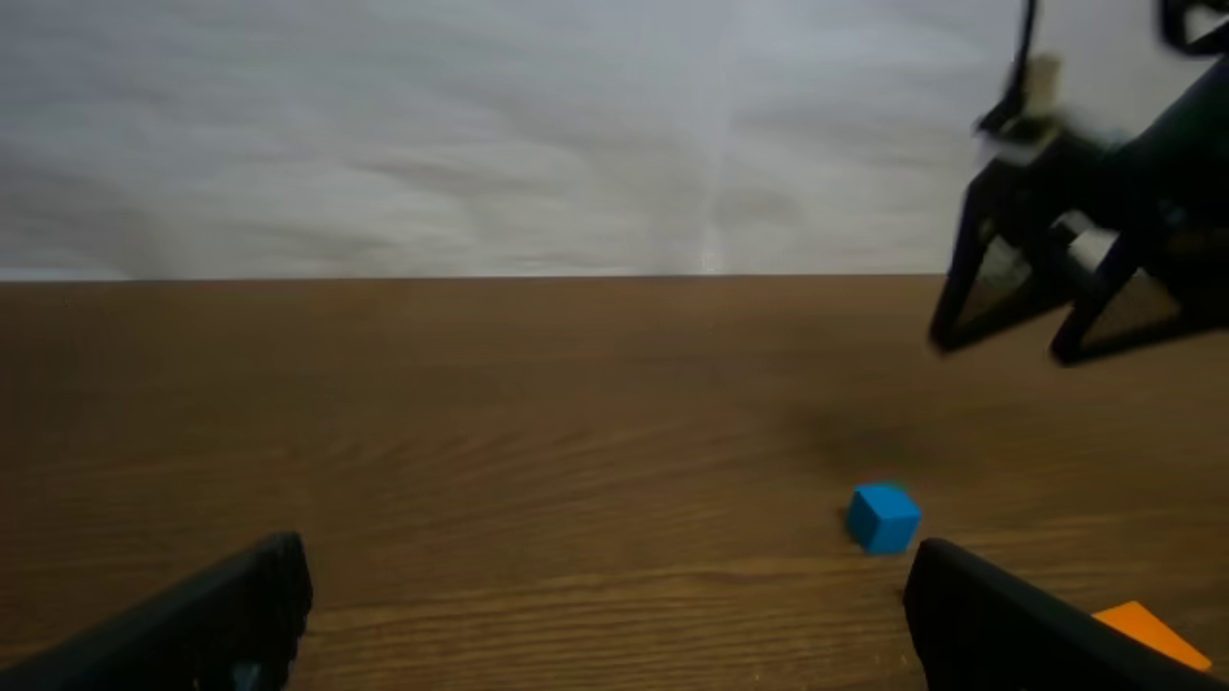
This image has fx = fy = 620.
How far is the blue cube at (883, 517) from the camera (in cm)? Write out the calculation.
Physical span: about 3.8 cm
Endpoints: (883, 484), (883, 553)
Apparent span = 553 - 484 = 69 px
Depth = focal length * physical span / apparent span = 620 * 3.8 / 69 = 34.1 cm
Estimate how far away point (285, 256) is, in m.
0.585
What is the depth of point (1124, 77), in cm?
64.9
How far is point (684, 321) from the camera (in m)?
0.578
